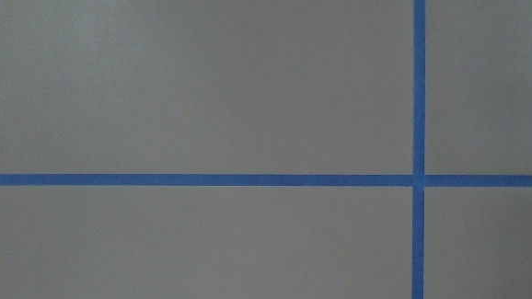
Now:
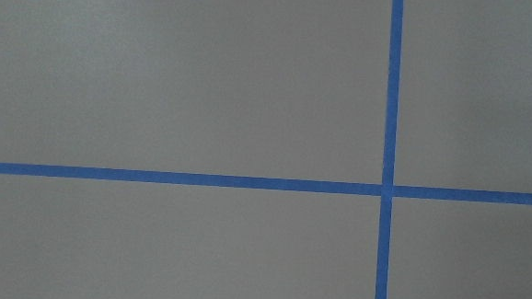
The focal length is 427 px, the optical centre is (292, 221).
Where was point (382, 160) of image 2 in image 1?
[412, 149]
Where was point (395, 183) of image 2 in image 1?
[426, 172]
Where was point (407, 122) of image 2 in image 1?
[435, 109]
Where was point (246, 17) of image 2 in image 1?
[263, 10]
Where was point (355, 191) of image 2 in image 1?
[386, 183]
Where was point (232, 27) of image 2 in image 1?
[249, 20]
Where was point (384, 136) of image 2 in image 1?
[412, 125]
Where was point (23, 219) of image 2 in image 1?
[45, 230]
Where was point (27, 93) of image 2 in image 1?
[42, 100]
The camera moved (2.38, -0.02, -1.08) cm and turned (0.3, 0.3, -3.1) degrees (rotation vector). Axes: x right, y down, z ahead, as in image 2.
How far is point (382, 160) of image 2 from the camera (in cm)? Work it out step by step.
In image 1: (412, 149)
Lens distortion: small
Without the rotation = (412, 149) rotated by (-0.3, -0.3, 3.1) degrees = (413, 158)
Disparity in x = 413 - 382 = 31 px
Pixels from centre = 413 - 292 = 121 px
Depth = (focal length × move right - pixels from centre × move ahead) / disparity = (427 × 2.38 - 121 × (-1.08)) / 31 = (1016.26 - (-130.68)) / 31 = 1146.94 / 31 = 37.0 cm
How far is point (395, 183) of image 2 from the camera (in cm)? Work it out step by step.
In image 1: (426, 172)
Lens distortion: small
Without the rotation = (426, 172) rotated by (-0.3, -0.3, 3.1) degrees = (426, 182)
Disparity in x = 426 - 395 = 31 px
Pixels from centre = 426 - 292 = 134 px
Depth = (focal length × move right - pixels from centre × move ahead) / disparity = (427 × 2.38 - 134 × (-1.08)) / 31 = (1016.26 - (-144.72)) / 31 = 1160.98 / 31 = 37.5 cm
